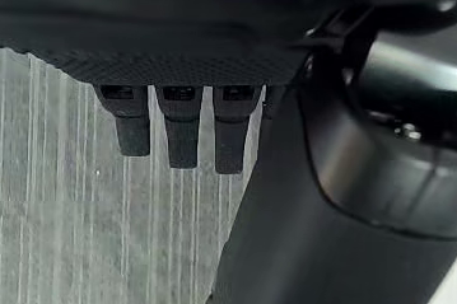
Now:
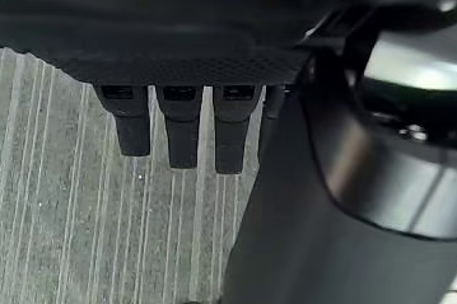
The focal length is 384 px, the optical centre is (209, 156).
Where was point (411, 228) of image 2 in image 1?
moved
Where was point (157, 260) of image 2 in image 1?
[210, 218]
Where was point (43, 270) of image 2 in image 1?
[107, 232]
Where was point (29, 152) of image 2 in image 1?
[83, 122]
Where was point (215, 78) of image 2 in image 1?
on the gripper
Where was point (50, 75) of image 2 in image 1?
hidden
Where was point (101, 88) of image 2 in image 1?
on the gripper
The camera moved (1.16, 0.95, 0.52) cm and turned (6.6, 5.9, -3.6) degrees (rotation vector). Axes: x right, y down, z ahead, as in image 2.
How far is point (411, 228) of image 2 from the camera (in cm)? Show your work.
Same point in image 1: it moved, so can't triangulate
Depth by eye ~ 5.3 cm
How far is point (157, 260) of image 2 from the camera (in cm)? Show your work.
Same point in image 1: (210, 218)
Lens distortion: small
Without the rotation = (210, 218) rotated by (-6.6, -5.9, 3.6) degrees = (164, 264)
Parallax in x = 164 - 157 = 7 px, too small to triangulate
Depth by eye ~ 58.0 cm
